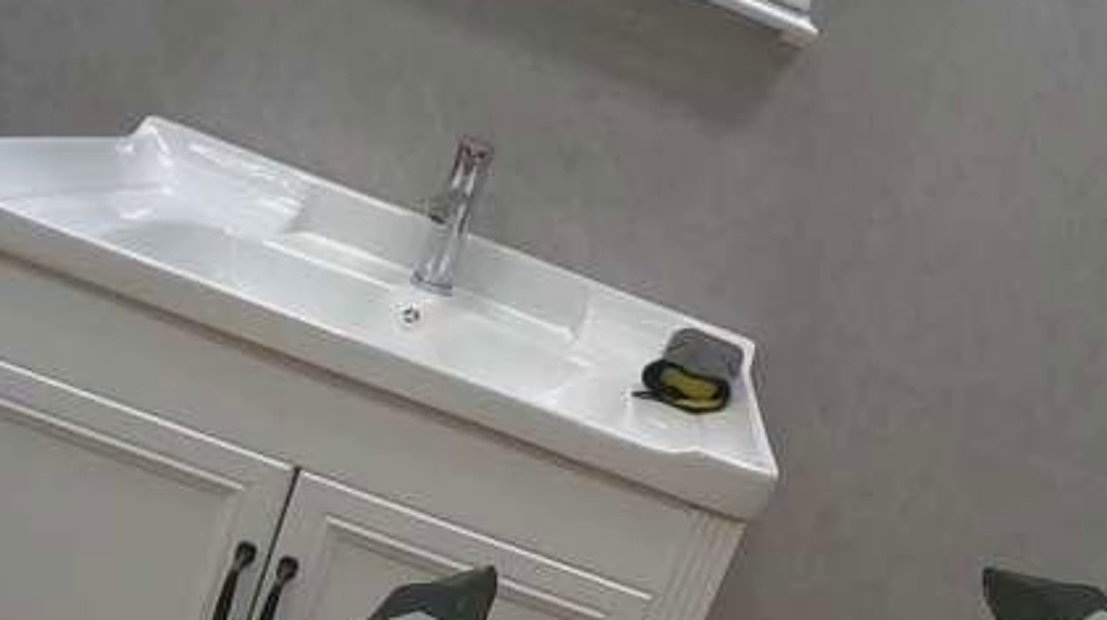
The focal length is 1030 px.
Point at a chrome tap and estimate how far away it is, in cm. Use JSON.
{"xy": [450, 206], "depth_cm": 118.3}
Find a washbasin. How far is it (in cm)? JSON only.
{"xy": [174, 219], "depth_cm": 112.2}
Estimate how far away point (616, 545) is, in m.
0.86
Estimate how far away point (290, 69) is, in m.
1.24
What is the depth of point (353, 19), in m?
1.22
